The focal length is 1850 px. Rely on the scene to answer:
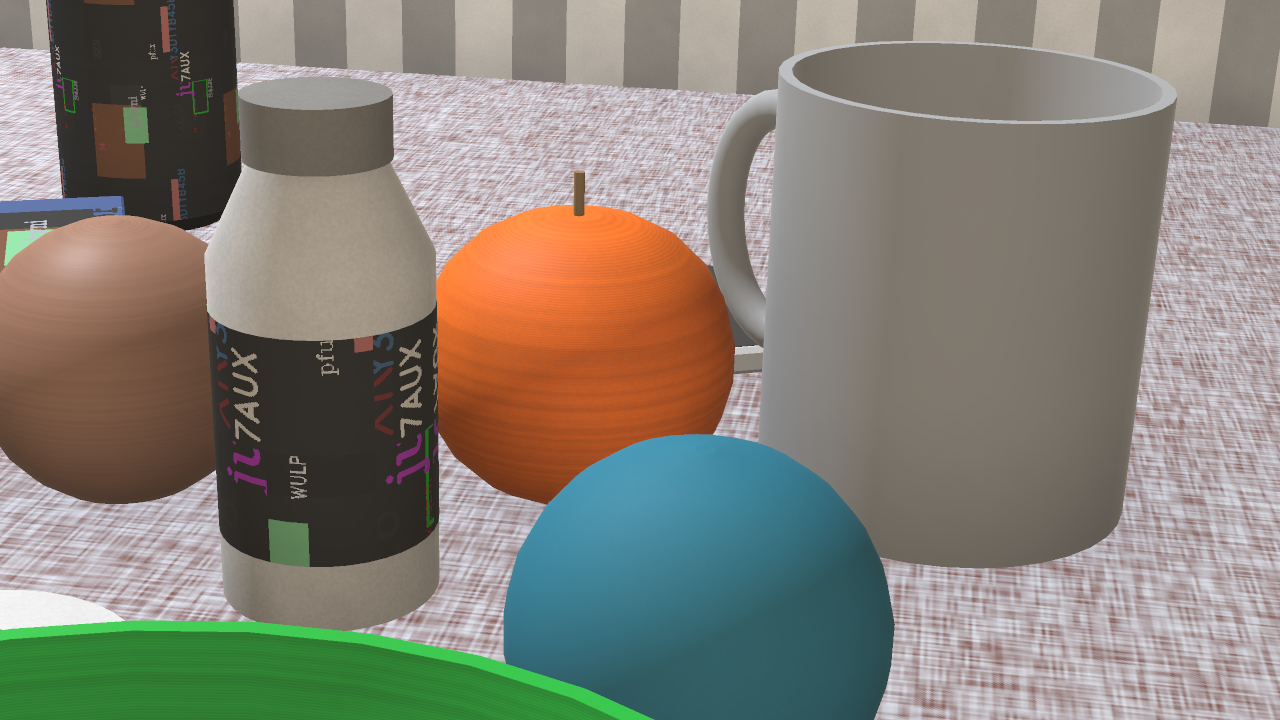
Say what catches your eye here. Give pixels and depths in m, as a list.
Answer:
- mug (952, 286): 0.392 m

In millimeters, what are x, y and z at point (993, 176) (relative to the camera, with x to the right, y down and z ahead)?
(73, -38, 383)

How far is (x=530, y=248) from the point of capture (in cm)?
41.2

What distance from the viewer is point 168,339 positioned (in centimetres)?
40.1

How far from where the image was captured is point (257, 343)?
35.9 centimetres

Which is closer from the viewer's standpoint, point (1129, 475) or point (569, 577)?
point (569, 577)

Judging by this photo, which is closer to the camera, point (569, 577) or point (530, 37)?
point (569, 577)

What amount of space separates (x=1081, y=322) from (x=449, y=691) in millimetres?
197

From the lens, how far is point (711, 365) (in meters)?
0.417

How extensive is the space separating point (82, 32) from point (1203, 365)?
371 mm

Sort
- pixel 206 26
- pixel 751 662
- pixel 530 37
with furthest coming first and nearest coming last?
pixel 530 37, pixel 206 26, pixel 751 662

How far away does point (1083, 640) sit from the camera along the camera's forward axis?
38.5cm

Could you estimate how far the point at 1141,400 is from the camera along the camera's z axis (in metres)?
0.514

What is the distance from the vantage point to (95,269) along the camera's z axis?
0.402 m

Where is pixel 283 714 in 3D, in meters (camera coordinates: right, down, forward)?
(-0.050, 0.050, 0.260)

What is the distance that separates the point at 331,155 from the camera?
0.353m

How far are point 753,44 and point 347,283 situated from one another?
0.535 m

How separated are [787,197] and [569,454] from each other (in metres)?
0.076
